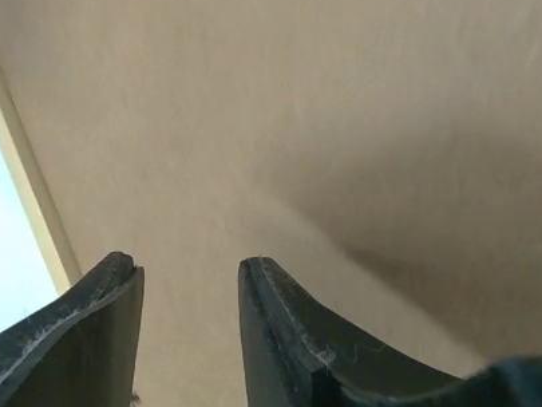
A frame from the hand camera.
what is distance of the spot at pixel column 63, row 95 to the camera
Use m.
~0.240 meters.

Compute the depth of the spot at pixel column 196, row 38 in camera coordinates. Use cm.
~18.5 centimeters.

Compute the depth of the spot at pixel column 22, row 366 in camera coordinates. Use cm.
~7.2 centimeters.

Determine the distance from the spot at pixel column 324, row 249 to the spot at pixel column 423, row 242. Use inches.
~1.2 inches.

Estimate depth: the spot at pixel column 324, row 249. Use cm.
~17.7 centimeters.

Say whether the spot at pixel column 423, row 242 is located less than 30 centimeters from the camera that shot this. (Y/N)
Y.

